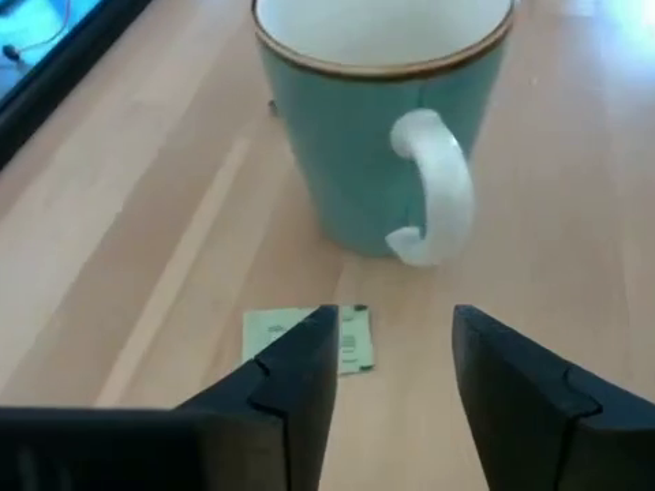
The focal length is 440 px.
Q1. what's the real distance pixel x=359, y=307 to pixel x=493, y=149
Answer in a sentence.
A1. My estimate is 136 mm.

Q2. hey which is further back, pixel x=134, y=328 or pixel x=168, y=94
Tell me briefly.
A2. Probably pixel x=168, y=94.

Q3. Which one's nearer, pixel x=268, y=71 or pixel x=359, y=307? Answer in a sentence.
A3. Pixel x=268, y=71 is in front.

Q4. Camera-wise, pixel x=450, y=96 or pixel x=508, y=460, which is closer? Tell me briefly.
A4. Pixel x=508, y=460, it seems.

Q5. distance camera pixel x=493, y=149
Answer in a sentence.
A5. That's 270 mm.

